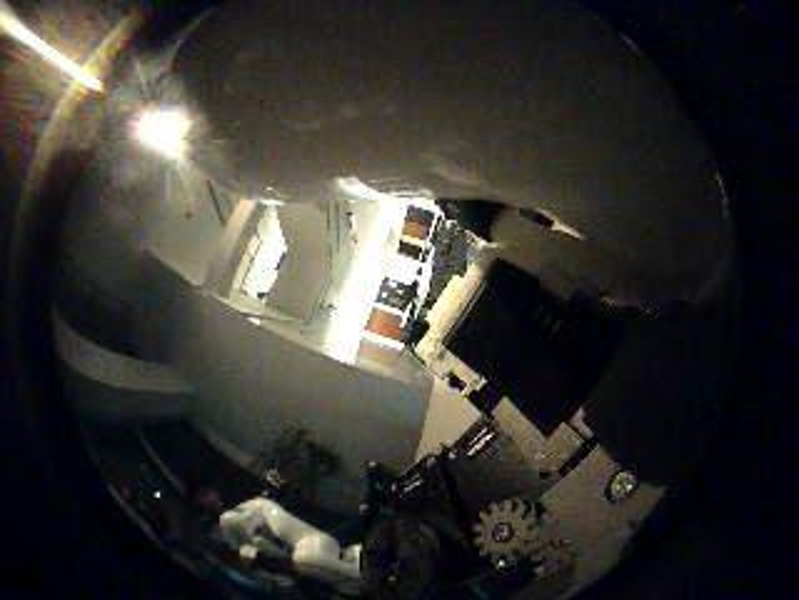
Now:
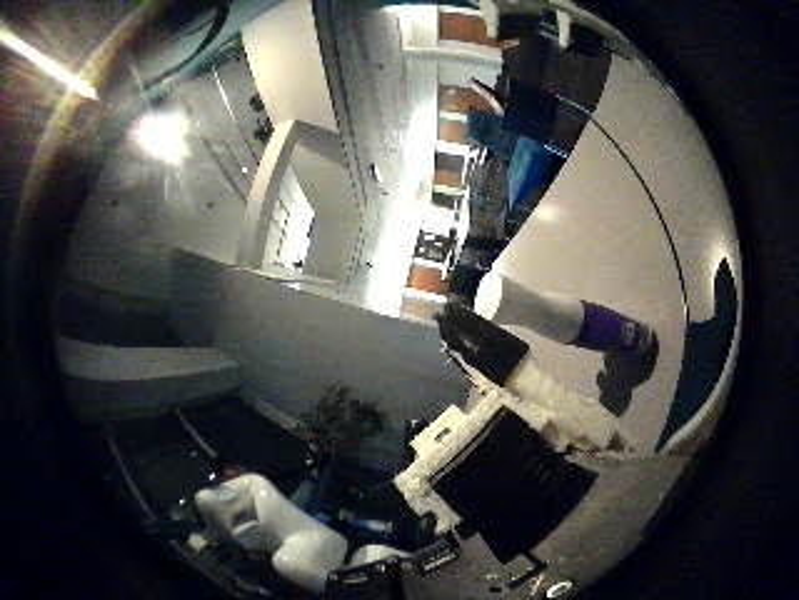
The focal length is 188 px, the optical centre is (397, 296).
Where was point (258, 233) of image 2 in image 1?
[233, 255]
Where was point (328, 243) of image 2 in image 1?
[295, 279]
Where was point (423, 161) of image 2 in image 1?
[395, 216]
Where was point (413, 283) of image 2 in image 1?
[372, 327]
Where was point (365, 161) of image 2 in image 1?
[343, 207]
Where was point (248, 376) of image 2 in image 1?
[204, 405]
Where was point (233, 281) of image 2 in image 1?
[198, 303]
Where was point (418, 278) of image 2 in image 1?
[377, 323]
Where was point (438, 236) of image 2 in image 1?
[401, 283]
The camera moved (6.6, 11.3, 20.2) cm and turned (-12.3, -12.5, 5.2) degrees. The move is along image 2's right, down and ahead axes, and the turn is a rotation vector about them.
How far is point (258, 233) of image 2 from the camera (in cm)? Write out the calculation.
Match in image 1: (233, 255)
Lens distortion: too large to triangulate
Depth ≈ 234.7 cm
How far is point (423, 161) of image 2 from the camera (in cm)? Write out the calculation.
Match in image 1: (395, 216)
Lens distortion: too large to triangulate
Depth ≈ 481.8 cm
